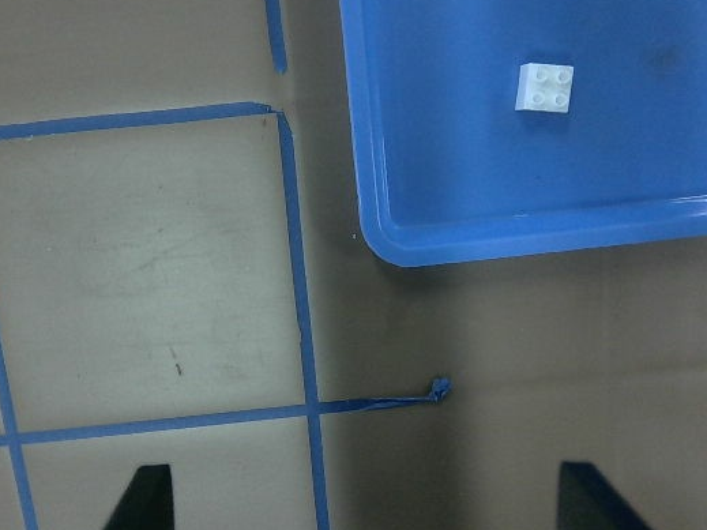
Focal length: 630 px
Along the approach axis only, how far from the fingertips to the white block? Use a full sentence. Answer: The fingertips would draw level with the white block after a forward move of 11.9 in.
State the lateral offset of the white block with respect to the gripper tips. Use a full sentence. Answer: I need to move sideways to line up with the white block, and the move is 5.8 in to the right.
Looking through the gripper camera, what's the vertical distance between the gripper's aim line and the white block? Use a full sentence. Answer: In the wrist view, the vertical jog that puts the tool tip in line with the white block is 5.5 in up.
